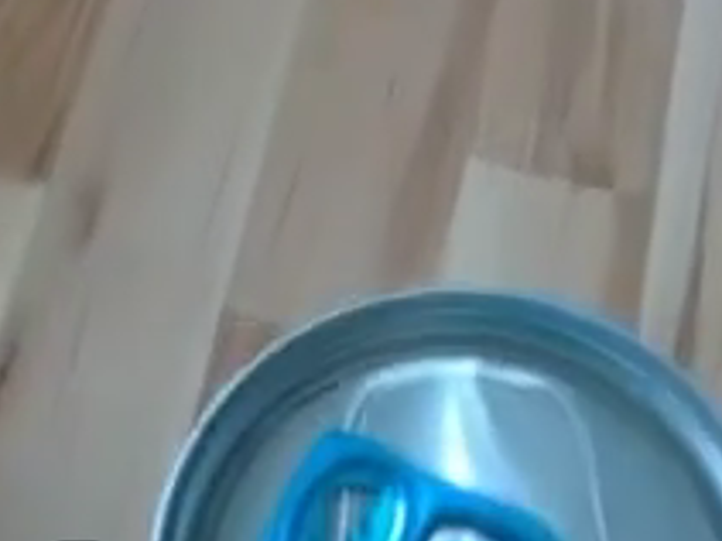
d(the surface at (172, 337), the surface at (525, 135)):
0.093 m
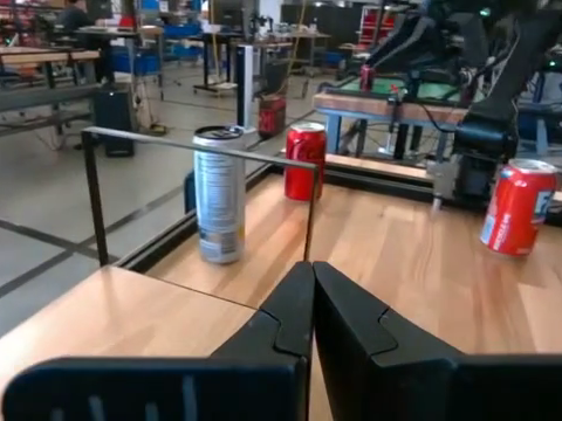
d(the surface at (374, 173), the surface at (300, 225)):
0.255 m
